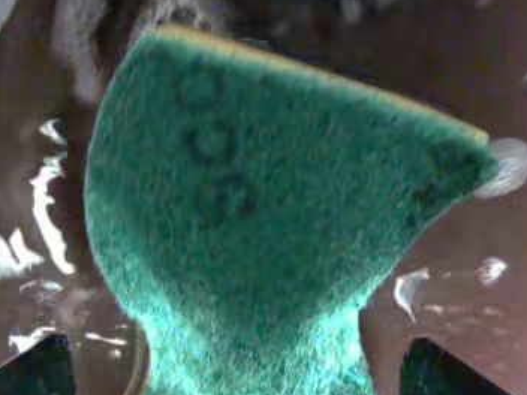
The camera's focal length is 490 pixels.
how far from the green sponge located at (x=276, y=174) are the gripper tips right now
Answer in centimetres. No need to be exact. 4 centimetres
